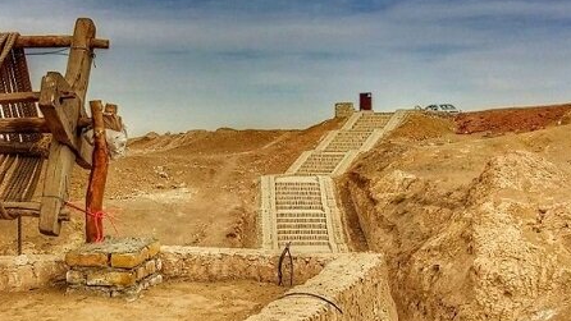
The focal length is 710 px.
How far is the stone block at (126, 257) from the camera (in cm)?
588.7
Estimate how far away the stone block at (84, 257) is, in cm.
597.7
